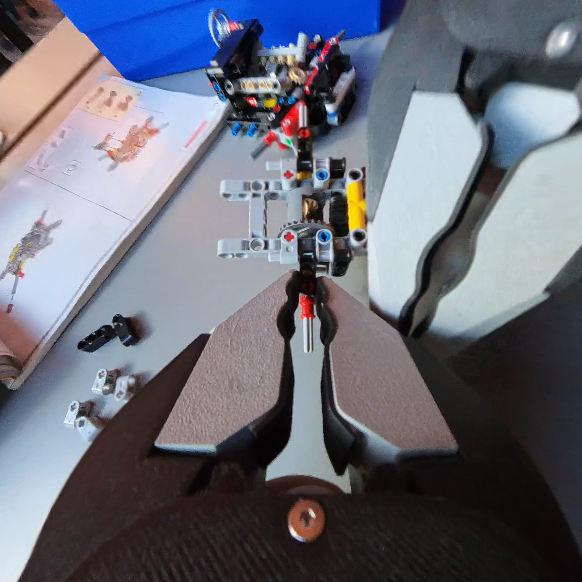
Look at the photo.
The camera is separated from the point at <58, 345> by 8.8in.
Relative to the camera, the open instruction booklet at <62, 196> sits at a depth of 11.4in.
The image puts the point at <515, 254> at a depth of 3.4in.
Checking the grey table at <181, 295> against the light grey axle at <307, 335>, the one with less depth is the light grey axle.
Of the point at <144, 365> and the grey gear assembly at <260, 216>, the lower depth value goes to the grey gear assembly at <260, 216>.
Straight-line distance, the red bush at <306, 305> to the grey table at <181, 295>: 4.1in.
